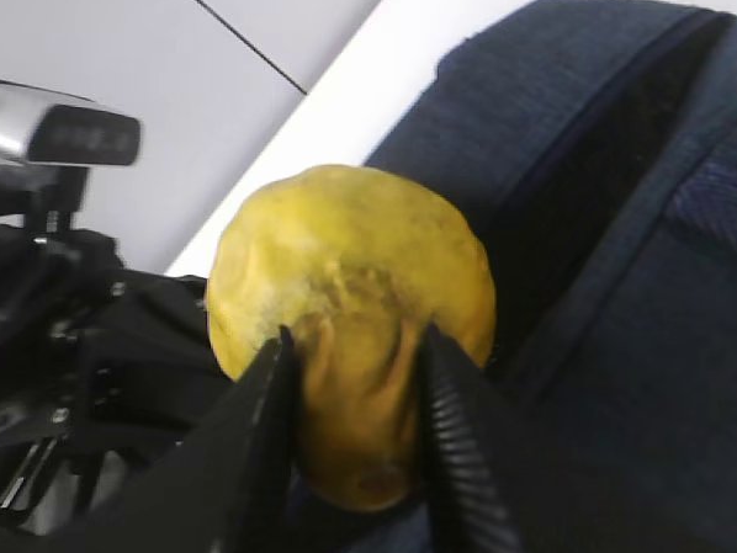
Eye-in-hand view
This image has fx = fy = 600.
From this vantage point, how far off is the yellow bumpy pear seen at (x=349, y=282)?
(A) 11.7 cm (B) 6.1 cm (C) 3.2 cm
A
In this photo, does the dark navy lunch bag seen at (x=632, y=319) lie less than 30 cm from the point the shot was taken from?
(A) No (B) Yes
B
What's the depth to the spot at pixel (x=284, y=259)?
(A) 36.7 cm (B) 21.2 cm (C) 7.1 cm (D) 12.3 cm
D
